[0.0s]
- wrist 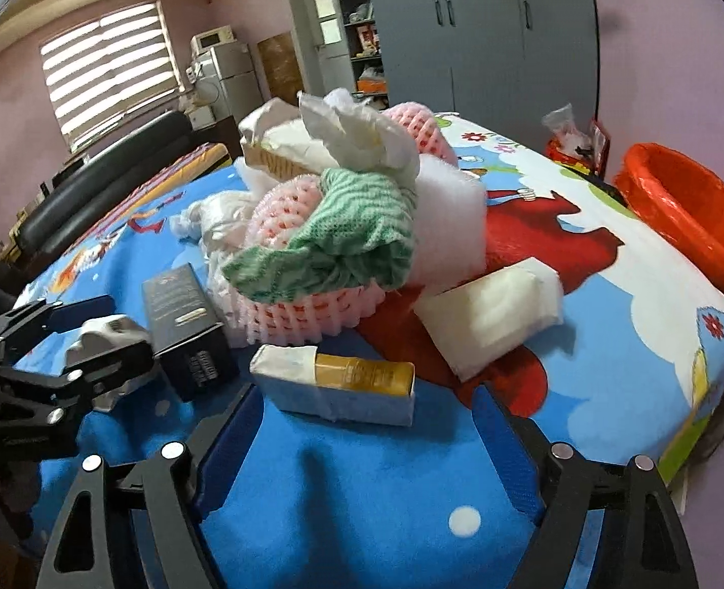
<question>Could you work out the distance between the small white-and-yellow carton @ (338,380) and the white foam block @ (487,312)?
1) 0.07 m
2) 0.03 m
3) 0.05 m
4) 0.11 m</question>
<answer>1)</answer>
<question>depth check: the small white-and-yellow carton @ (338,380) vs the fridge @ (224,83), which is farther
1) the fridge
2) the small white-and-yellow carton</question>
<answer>1)</answer>
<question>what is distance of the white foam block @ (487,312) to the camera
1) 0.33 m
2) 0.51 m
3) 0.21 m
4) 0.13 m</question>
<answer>4)</answer>
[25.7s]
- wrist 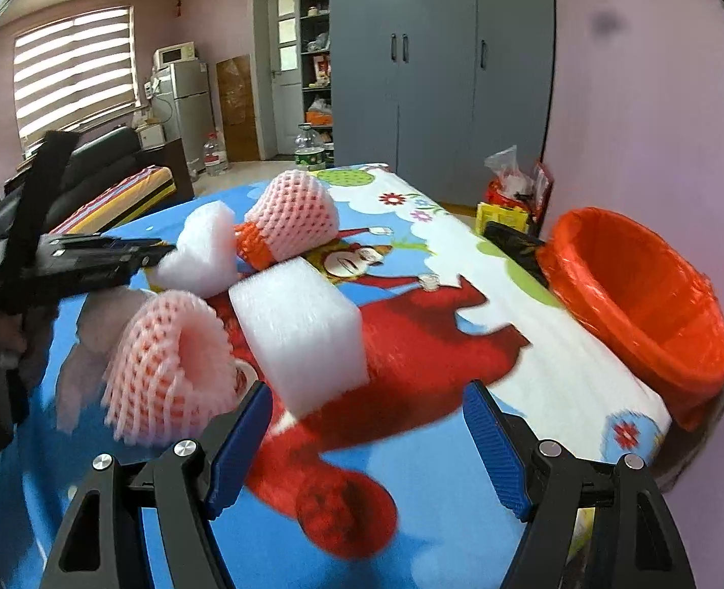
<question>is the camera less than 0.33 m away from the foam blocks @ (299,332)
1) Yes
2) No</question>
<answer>1)</answer>
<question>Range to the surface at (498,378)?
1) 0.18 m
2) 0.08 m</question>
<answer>1)</answer>
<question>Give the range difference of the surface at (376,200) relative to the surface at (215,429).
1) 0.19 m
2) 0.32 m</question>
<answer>2)</answer>
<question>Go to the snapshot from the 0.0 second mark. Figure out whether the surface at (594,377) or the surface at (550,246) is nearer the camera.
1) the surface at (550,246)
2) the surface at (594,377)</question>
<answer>2)</answer>
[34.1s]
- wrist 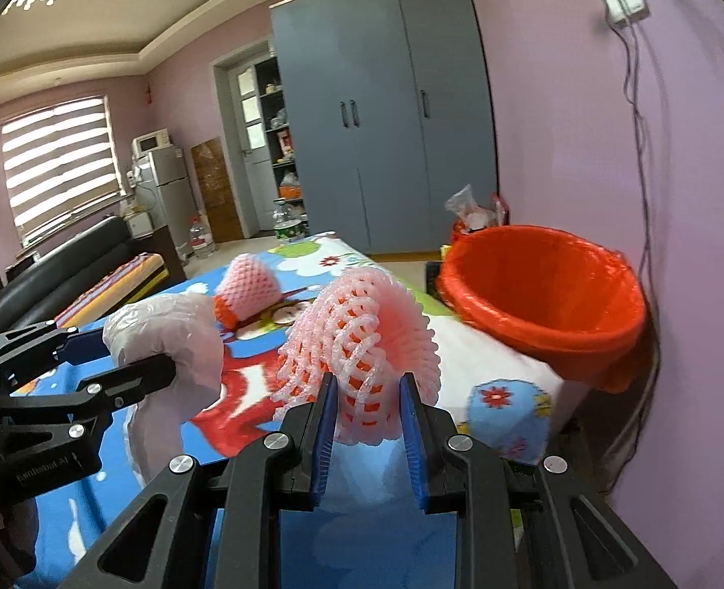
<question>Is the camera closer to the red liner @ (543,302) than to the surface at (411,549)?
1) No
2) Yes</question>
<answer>1)</answer>
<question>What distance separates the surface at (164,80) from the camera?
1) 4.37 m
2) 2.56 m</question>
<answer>2)</answer>
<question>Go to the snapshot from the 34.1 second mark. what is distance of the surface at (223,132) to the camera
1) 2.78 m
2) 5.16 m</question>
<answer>1)</answer>
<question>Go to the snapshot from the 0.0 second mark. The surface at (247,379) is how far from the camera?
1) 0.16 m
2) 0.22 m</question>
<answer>1)</answer>
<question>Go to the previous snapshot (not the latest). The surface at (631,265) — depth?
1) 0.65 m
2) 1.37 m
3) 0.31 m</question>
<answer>3)</answer>
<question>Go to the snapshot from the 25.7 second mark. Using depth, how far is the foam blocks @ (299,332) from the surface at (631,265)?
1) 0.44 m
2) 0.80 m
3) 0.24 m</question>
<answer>1)</answer>
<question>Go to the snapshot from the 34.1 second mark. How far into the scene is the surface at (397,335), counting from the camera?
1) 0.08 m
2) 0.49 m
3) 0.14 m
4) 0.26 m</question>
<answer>3)</answer>
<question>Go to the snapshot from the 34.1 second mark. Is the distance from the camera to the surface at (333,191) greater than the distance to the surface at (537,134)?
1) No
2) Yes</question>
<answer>2)</answer>
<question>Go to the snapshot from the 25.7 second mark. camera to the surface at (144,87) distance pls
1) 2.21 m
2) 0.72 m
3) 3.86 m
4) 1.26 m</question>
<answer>1)</answer>
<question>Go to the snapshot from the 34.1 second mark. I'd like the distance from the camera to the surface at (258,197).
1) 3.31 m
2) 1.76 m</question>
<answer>1)</answer>
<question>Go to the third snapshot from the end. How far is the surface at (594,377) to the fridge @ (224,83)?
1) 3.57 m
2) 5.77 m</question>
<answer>1)</answer>
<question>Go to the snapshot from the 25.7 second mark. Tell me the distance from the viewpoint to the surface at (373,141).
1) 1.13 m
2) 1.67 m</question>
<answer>2)</answer>
